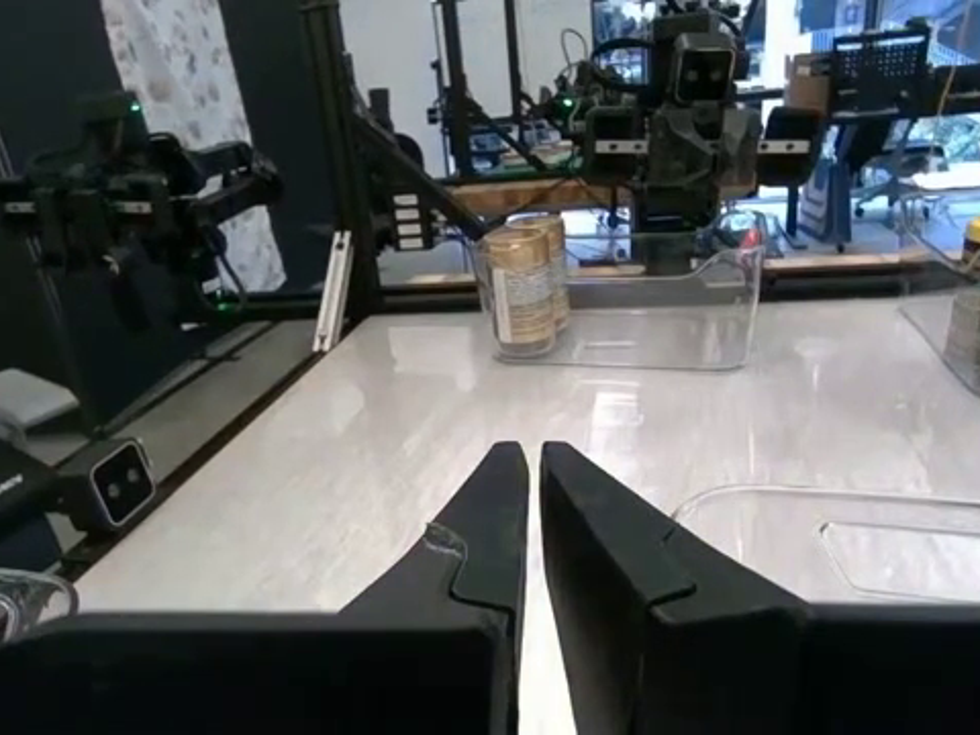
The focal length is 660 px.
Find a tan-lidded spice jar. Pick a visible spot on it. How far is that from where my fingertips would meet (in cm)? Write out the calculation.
Where the fingertips would meet: pixel (545, 479), depth: about 10.9 cm
Tan-lidded spice jar: pixel (517, 262), depth: about 59.0 cm
Forward = object depth - fingertip depth = 59.0 - 10.9 = 48.1 cm
Right of the fingertips: about 2.2 cm
Down from the fingertips: about -11.1 cm
Distance = sqrt(forward^2 + right^2 + down^2) = sqrt(48.1^2 + 2.2^2 + (-11.1)^2) = 49.4 cm
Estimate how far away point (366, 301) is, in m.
0.827
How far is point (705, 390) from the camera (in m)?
0.524
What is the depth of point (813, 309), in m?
0.672
